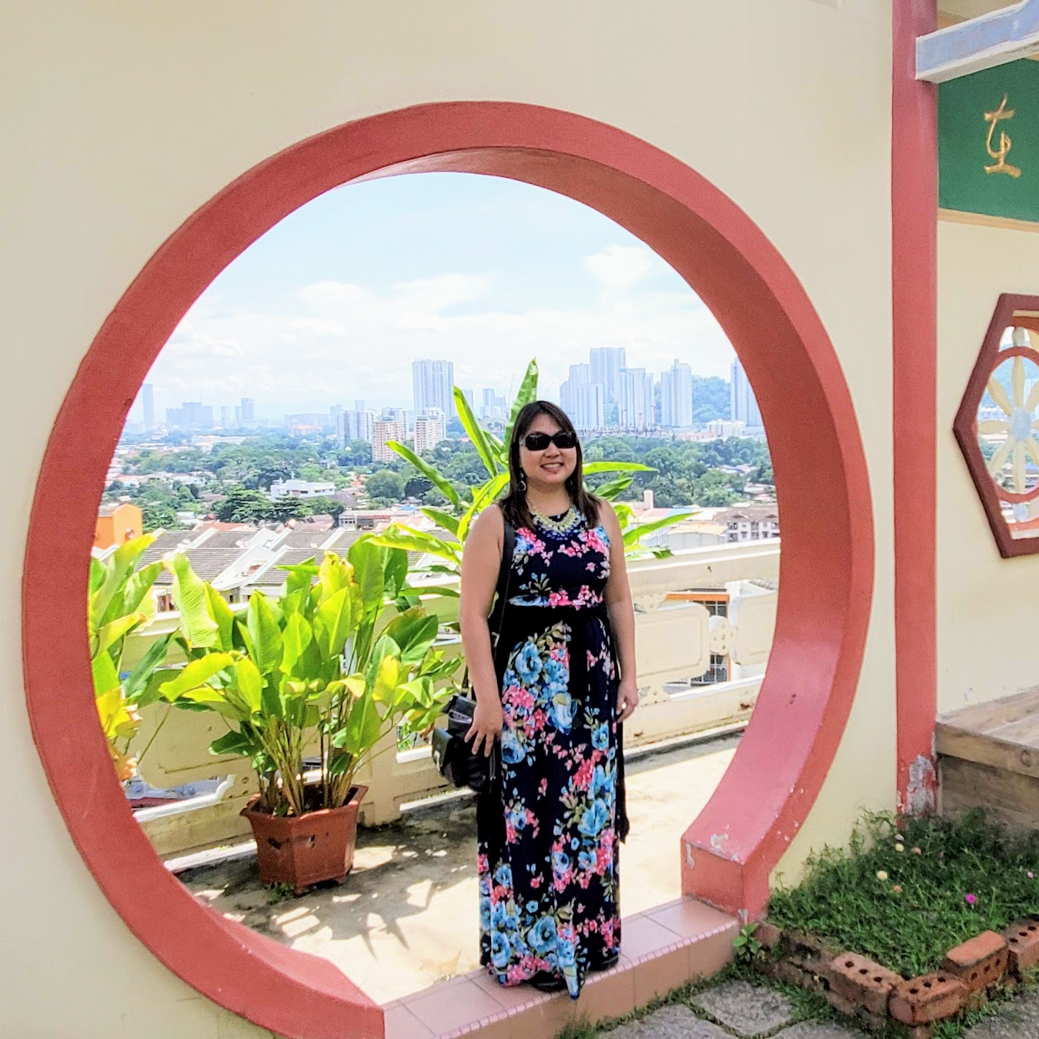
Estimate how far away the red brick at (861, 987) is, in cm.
344.9
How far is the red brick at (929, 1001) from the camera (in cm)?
335.2
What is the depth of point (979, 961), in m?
3.553
